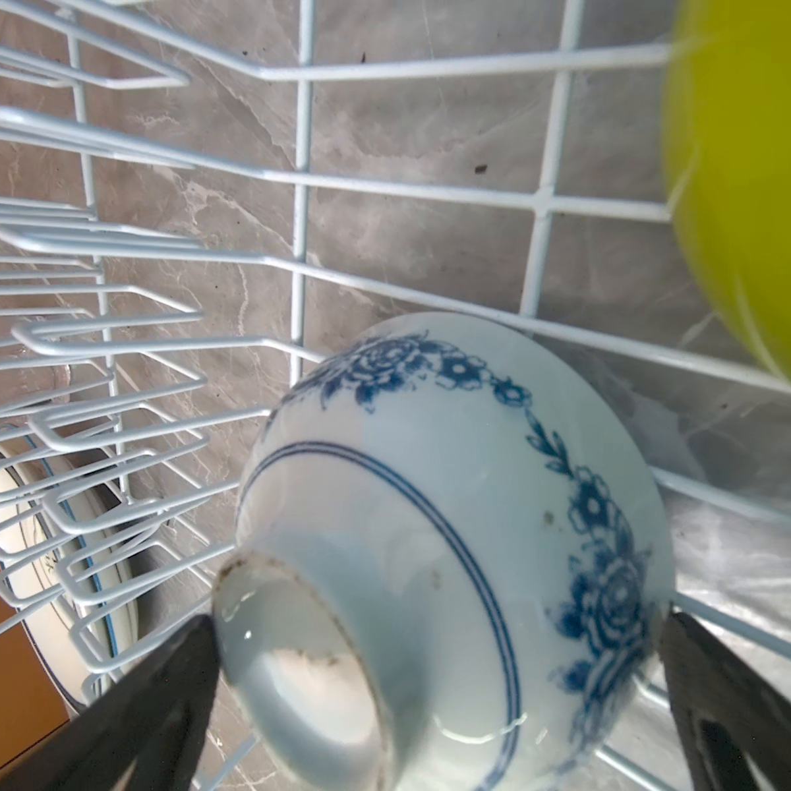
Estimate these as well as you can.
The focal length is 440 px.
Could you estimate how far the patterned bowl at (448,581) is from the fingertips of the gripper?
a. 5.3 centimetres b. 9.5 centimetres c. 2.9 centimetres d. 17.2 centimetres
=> c.
